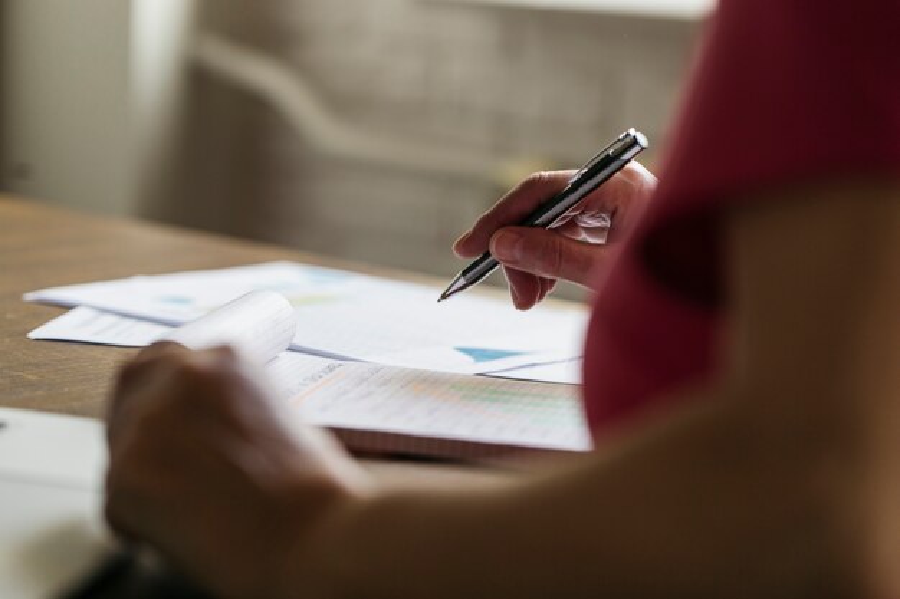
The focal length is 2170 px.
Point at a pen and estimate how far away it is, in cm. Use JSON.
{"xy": [561, 201], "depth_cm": 108.5}
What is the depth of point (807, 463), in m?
0.671
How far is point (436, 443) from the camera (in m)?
0.905
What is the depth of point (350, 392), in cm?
96.8
